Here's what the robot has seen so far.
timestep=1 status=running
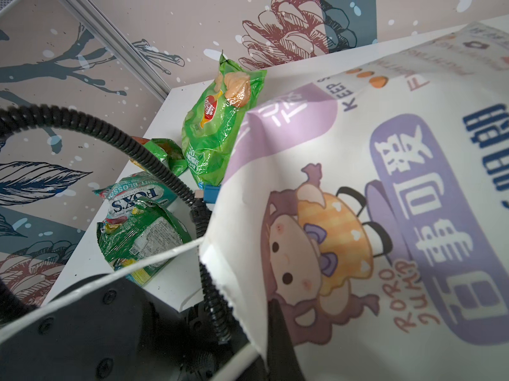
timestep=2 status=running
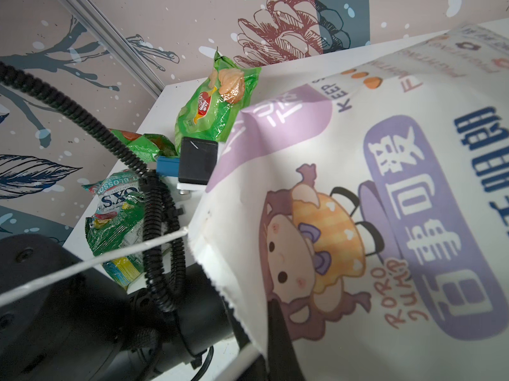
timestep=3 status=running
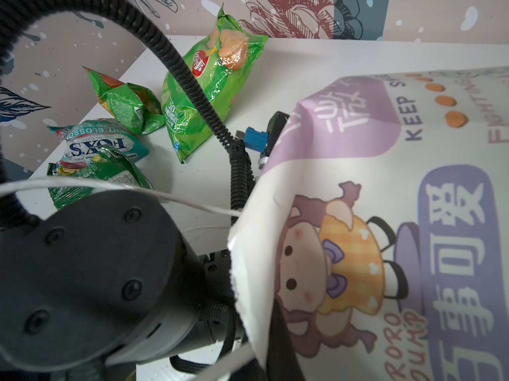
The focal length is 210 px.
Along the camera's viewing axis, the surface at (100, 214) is 87 millimeters out.
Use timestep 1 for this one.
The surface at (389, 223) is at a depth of 101 millimeters.
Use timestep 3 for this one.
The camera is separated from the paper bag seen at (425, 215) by 84 millimeters.
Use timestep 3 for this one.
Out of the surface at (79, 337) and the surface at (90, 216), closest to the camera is the surface at (79, 337).
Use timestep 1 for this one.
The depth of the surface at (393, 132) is 103 millimeters.
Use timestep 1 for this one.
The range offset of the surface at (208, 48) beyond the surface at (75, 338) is 429 millimeters.
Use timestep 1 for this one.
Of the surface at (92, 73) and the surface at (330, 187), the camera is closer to the surface at (330, 187).
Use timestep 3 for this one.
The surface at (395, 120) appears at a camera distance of 92 millimeters.
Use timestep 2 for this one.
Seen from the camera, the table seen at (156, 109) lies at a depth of 648 millimeters.
